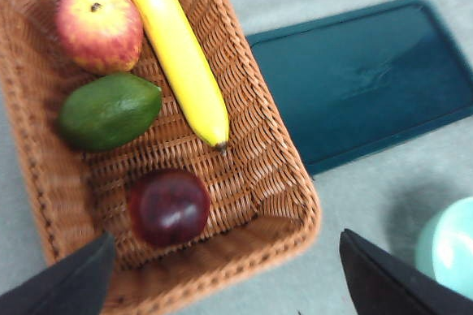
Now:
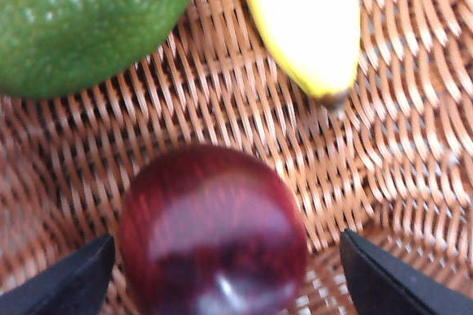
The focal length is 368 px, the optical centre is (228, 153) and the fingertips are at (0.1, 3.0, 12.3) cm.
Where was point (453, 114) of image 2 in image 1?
[271, 150]
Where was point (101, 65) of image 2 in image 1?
[123, 135]
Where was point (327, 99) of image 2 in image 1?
[217, 146]
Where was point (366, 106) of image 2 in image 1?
[244, 157]
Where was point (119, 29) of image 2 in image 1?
[131, 120]
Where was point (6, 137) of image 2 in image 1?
[77, 174]
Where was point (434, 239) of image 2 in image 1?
[278, 213]
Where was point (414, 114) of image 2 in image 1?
[259, 155]
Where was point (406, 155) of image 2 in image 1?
[262, 176]
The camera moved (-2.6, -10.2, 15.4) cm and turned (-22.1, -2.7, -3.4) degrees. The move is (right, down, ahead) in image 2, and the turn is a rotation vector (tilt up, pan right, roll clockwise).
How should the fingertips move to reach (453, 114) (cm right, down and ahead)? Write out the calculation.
Same point in image 1: (271, 150)
Lens distortion: small
Without the rotation = (271, 150) rotated by (22.1, 2.7, 3.4) degrees = (298, 3)
Shift in x = 298 − 453 = -155 px
Pixels from centre = 298 − 228 = 70 px
Depth = (focal length × move right − pixels from centre × move ahead) ÷ shift = (368 × (-2.6) − 70 × 15.4) ÷ (-155) = (-956.8 − 1078) ÷ (-155) = -2034.8 ÷ (-155) = 13.1 cm
Right of the camera = (x − centre x) × depth ÷ focal length = (453 − 228) × 13.1 ÷ 368 = 8.0 cm
Down from the camera = (y − centre y) × depth ÷ focal length = (114 − 153) × 13.1 ÷ 368 = -1.4 cm
Offset = (right, down, depth) − fingertips = (8.0, -1.4, 13.1) − (0.1, 3.0, 12.3) = (7.9, -4.4, 0.8) cm
Would the fingertips close on that exact spot? no
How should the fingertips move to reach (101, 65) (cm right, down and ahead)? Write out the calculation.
Same point in image 1: (123, 135)
Lens distortion: small
Without the rotation = (123, 135) rotated by (22.1, 2.7, 3.4) degrees = (138, -23)
Shift in y = -23 − 65 = -88 px
Pixels from centre = -23 − 153 = -176 px
Depth = (focal length × move down − pixels from centre × move ahead) ÷ shift = (368 × (-10.2) − (-176) × 15.4) ÷ (-88) = (-3753.6 − (-2710.4)) ÷ (-88) = -1043.2 ÷ (-88) = 11.9 cm
Right of the camera = (x − centre x) × depth ÷ focal length = (101 − 228) × 11.9 ÷ 368 = -4.1 cm
Down from the camera = (y − centre y) × depth ÷ focal length = (65 − 153) × 11.9 ÷ 368 = -2.8 cm
Offset = (right, down, depth) − fingertips = (-4.1, -2.8, 11.9) − (0.1, 3.0, 12.3) = (-4.2, -5.8, -0.4) cm
Would the fingertips close on that exact spot? no
